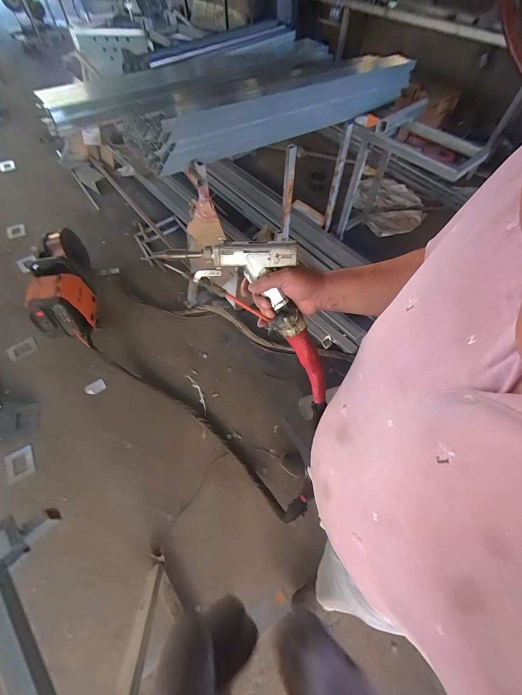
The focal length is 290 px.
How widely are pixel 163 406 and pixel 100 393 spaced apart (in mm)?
356

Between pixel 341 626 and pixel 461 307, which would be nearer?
pixel 461 307

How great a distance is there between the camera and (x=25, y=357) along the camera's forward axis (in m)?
1.608

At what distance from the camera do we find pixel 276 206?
209.8 centimetres

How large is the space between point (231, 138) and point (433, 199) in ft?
5.708

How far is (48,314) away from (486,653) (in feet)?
5.815

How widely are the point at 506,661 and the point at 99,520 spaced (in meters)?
1.475

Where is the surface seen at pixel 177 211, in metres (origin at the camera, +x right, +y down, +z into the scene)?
(-0.664, -1.085, 2.315)

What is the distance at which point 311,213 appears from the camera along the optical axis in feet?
7.136

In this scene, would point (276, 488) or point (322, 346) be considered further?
point (322, 346)

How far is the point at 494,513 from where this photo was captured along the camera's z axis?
174 millimetres

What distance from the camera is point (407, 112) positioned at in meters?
1.546

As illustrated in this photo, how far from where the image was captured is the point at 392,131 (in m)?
1.584

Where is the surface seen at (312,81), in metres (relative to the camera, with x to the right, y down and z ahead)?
(0.228, -1.185, 1.288)

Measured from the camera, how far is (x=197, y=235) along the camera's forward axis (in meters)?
1.501

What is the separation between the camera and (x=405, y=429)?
25.7 centimetres

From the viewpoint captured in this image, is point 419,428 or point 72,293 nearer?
point 419,428

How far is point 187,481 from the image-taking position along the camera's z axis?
4.368 ft

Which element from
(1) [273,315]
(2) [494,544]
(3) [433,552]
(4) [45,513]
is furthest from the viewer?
(4) [45,513]

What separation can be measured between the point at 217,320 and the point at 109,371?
0.664 m

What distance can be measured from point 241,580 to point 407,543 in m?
1.176

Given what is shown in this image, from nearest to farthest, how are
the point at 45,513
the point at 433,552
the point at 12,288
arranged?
the point at 433,552, the point at 45,513, the point at 12,288

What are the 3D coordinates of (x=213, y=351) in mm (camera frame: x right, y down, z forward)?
(-272, 23, 1672)
